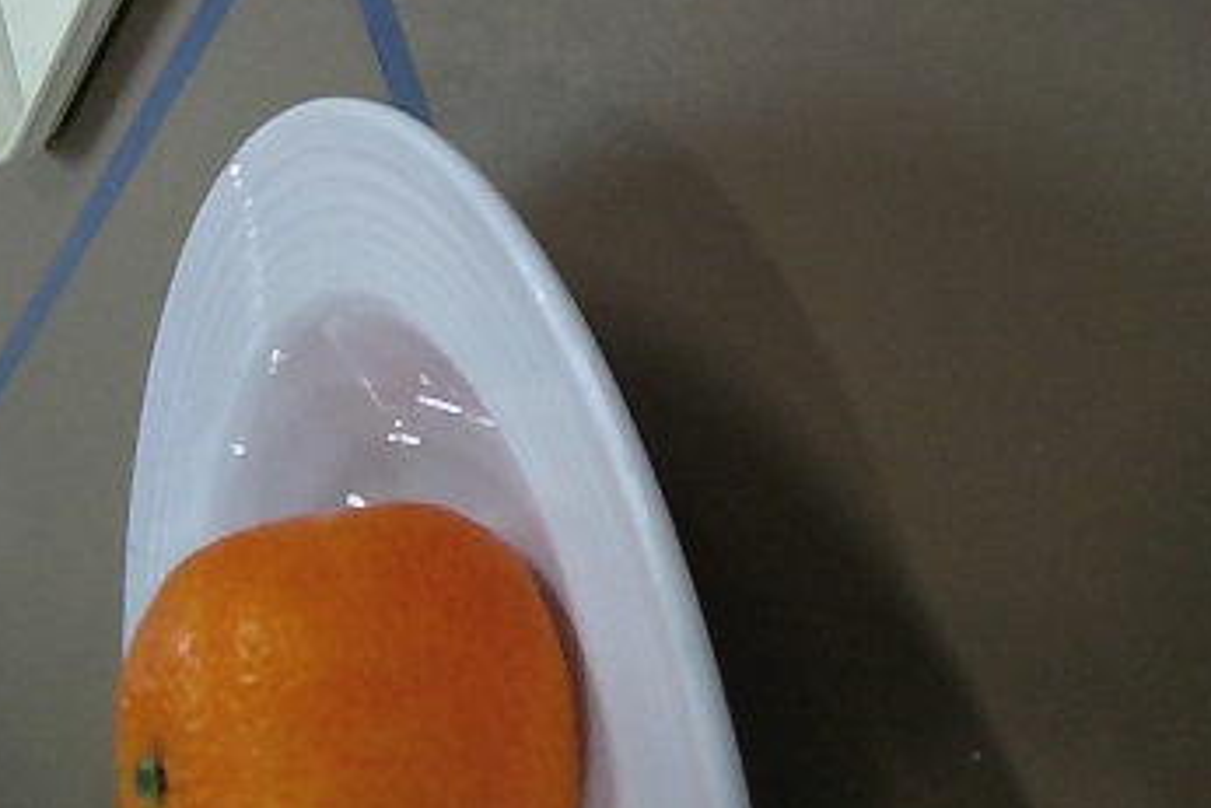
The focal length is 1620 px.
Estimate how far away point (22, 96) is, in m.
0.452
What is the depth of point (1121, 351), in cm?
17.6
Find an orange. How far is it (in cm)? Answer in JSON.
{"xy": [348, 690], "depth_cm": 19.7}
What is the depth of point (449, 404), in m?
0.240
